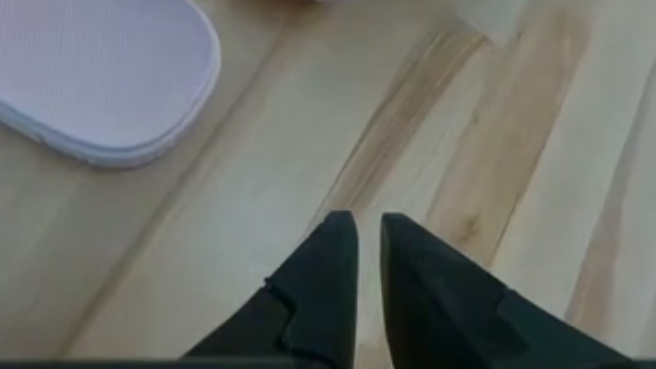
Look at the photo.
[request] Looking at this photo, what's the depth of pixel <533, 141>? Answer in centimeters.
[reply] 29.5
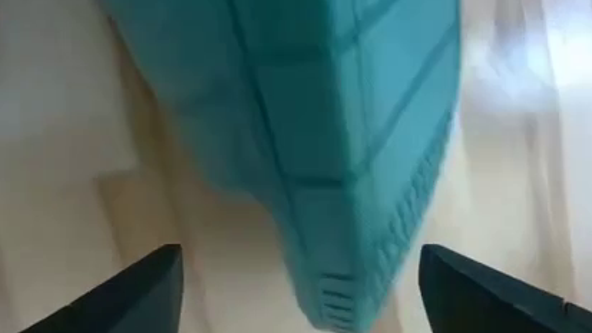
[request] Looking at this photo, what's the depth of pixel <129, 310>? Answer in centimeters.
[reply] 7.0
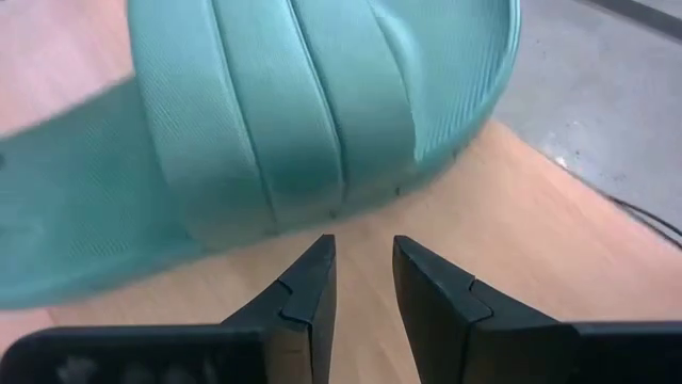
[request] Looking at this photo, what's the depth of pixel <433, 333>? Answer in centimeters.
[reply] 7.7
